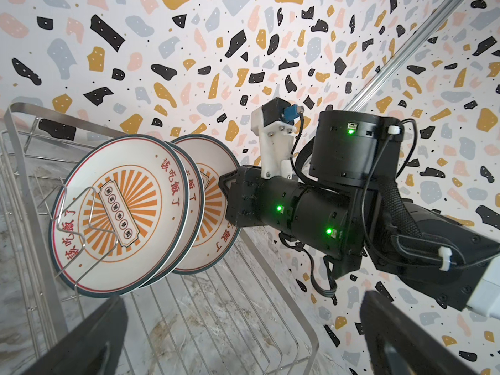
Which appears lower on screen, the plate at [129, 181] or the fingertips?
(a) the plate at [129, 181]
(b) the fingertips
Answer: b
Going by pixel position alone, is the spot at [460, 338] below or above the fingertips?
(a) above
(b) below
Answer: b
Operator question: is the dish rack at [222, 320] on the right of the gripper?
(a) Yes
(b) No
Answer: b
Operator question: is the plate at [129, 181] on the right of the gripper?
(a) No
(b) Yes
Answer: a
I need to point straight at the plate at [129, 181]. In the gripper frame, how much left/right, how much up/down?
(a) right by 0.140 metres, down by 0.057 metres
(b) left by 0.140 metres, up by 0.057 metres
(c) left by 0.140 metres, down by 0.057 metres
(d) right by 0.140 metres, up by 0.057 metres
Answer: c
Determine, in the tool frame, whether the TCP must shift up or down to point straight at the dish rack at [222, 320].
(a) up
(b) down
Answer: b
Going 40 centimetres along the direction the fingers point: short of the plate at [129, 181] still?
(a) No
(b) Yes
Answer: a
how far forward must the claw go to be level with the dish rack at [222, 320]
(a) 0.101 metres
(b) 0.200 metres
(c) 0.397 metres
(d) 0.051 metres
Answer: b
